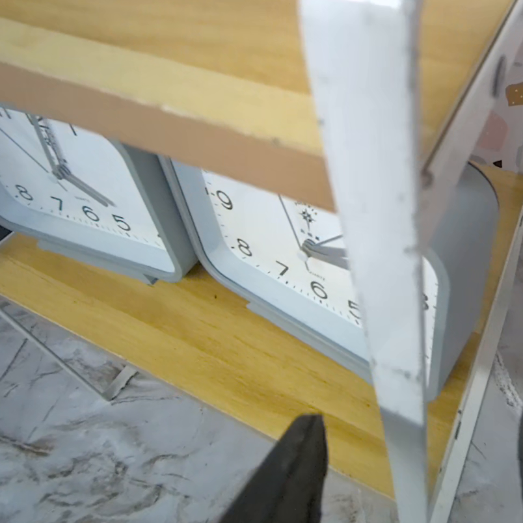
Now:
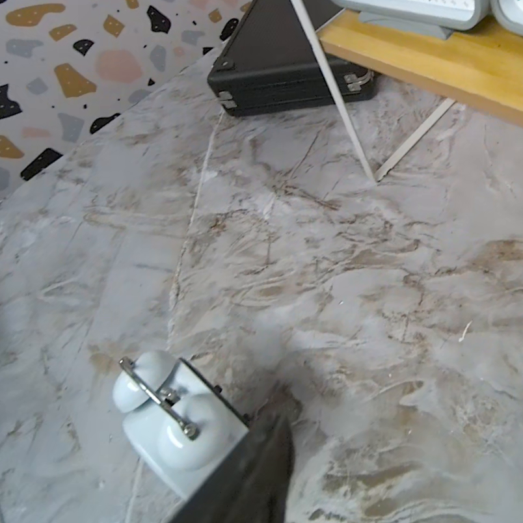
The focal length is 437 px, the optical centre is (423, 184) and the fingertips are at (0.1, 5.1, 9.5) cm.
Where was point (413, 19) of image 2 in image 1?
[108, 260]
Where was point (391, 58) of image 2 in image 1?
[73, 318]
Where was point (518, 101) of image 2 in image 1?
[222, 397]
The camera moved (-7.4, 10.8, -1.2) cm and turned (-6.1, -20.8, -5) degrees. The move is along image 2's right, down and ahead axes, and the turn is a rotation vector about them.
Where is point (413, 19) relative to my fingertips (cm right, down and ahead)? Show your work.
Same point in image 1: (108, 260)
Lens distortion: small, but non-square pixels can throw off triangulation
Estimated depth ≈ 31.1 cm
Right of the camera ≈ -0.7 cm
Down from the camera ≈ -10.9 cm
From the fingertips = (right, down, depth) - fingertips = (-0.7, -10.9, 31.1) - (0.1, 5.1, 9.5) = (-0.8, -16.0, 21.6) cm
Would closing now pinch that exact spot? no
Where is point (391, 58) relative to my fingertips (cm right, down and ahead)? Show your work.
Same point in image 1: (73, 318)
Lens distortion: small, but non-square pixels can throw off triangulation
Estimated depth ≈ 30.4 cm
Right of the camera ≈ -2.2 cm
Down from the camera ≈ -8.2 cm
From the fingertips = (right, down, depth) - fingertips = (-2.2, -8.2, 30.4) - (0.1, 5.1, 9.5) = (-2.3, -13.3, 20.9) cm
Would closing now pinch that exact spot? no
